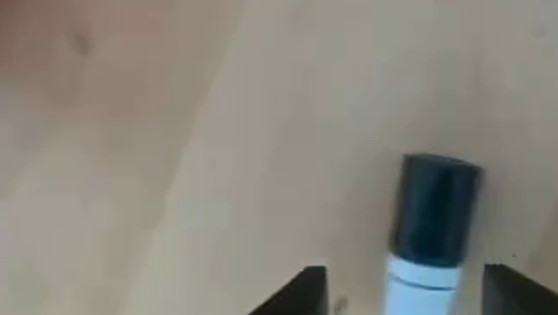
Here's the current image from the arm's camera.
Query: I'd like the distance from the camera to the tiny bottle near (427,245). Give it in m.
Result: Approx. 0.120 m
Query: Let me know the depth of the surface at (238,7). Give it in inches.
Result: Approx. 5.9 in
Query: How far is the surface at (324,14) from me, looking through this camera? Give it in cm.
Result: Approx. 14.2 cm
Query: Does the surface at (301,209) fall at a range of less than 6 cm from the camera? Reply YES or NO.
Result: NO
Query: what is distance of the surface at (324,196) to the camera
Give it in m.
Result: Approx. 0.144 m
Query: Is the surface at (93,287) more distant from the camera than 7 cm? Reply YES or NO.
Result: YES
